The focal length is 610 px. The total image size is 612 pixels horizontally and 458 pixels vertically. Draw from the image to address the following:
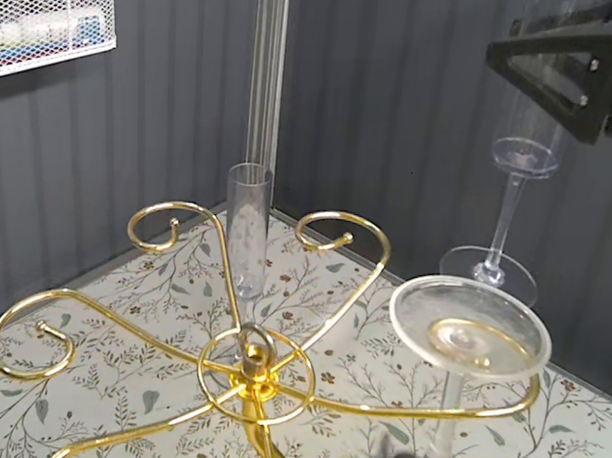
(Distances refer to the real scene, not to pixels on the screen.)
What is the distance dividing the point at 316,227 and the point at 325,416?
16.22 inches

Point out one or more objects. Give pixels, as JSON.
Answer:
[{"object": "wine glass rack", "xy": [252, 368]}, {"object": "upright wine glass", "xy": [528, 151]}]

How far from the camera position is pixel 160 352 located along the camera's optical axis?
0.751m

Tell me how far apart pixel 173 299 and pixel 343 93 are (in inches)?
15.38

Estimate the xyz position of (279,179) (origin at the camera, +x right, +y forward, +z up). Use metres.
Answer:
(-0.056, 1.108, 0.086)

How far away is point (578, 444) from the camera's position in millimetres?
752

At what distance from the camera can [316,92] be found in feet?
3.239

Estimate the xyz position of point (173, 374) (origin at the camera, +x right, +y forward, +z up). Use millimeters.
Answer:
(-162, 733, -158)

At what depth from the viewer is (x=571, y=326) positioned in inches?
34.85

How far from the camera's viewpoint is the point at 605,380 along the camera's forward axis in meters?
0.890

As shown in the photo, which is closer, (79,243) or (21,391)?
(21,391)

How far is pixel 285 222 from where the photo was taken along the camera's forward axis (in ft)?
3.524

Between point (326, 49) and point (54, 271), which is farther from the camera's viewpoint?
point (326, 49)

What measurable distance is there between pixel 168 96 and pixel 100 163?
0.138 m

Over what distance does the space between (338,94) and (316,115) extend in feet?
0.195

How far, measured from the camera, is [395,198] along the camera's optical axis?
3.197 ft

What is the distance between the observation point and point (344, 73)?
3.091ft

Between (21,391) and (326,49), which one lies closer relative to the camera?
(21,391)
